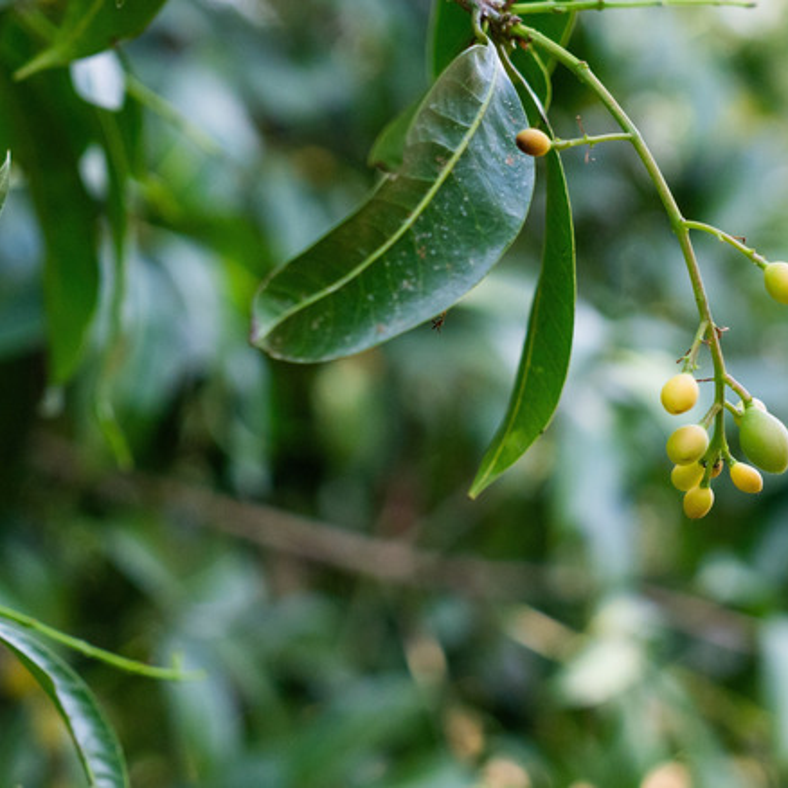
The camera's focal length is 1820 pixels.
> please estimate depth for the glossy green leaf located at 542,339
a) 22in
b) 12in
a) 22in
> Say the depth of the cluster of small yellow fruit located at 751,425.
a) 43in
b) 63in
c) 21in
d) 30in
c) 21in
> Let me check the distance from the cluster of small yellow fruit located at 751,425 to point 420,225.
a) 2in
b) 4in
b) 4in
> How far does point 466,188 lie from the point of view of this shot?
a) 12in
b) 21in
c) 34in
b) 21in
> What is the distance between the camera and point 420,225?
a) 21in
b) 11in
a) 21in
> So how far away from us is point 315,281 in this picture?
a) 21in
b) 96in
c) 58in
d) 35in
a) 21in
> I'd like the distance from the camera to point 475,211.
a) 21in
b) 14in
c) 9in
a) 21in
